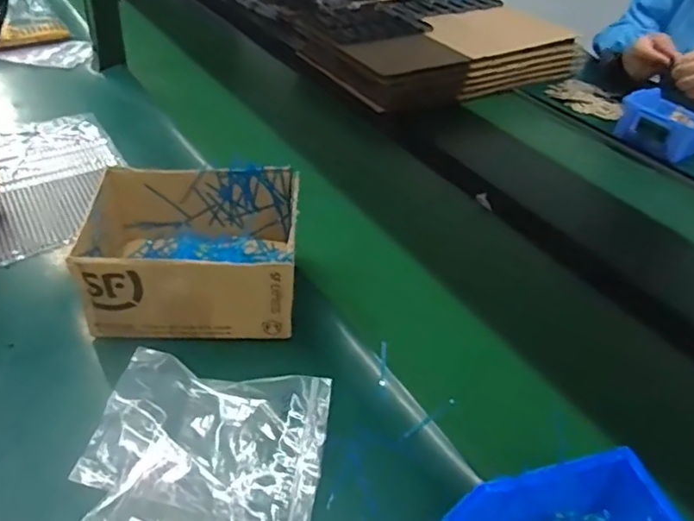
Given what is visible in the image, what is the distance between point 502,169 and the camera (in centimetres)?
115.1

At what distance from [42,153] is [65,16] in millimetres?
592

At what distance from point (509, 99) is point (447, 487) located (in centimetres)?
85.6

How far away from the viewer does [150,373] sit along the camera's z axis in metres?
0.509

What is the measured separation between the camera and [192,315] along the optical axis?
55.3 cm

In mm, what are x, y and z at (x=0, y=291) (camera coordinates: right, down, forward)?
(-360, 33, 594)

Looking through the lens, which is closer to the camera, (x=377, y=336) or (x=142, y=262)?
(x=142, y=262)

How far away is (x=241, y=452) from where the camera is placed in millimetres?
465

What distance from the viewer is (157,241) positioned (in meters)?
0.652

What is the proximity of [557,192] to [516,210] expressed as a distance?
0.077 m

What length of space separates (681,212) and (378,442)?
73.9cm

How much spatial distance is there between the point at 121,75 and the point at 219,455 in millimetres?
798

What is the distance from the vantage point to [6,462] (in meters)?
0.457

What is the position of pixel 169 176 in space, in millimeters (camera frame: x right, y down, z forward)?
(-188, -89, 614)

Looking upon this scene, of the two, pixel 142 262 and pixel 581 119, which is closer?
pixel 142 262

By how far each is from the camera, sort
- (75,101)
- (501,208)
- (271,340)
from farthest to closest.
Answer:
1. (501,208)
2. (75,101)
3. (271,340)

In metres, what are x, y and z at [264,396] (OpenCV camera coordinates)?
(-0.071, 0.115, 0.496)

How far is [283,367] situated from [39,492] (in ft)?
0.738

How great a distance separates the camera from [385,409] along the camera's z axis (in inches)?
20.60

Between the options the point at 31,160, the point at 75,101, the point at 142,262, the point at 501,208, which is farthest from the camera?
the point at 501,208

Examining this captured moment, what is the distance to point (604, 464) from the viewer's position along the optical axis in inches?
16.76

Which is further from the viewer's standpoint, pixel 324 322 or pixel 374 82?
pixel 374 82

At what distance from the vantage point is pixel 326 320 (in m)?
0.590
